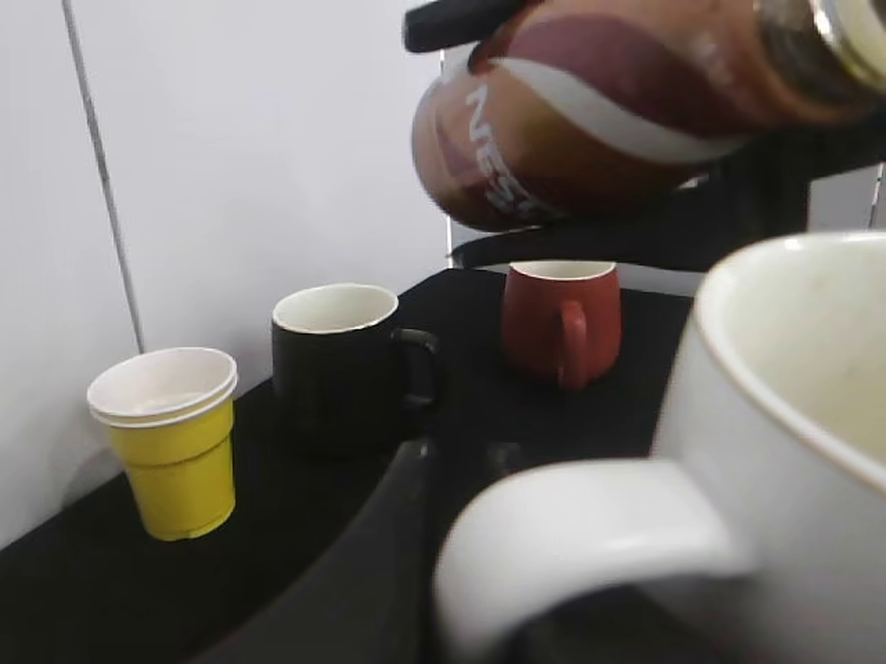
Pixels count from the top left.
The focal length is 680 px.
<question>Is the yellow paper cup's pixel x-coordinate greater than half the image width?</question>
<answer>no</answer>
<question>Facing the camera, which way do I nudge the black mug at (341, 360) so it gets nearer the yellow paper cup, my right or left?</question>
<answer>right</answer>
<question>Reading this photo right to left, which comes first, the black mug at (341, 360) or the red mug at (562, 317)?</question>
<answer>the red mug</answer>
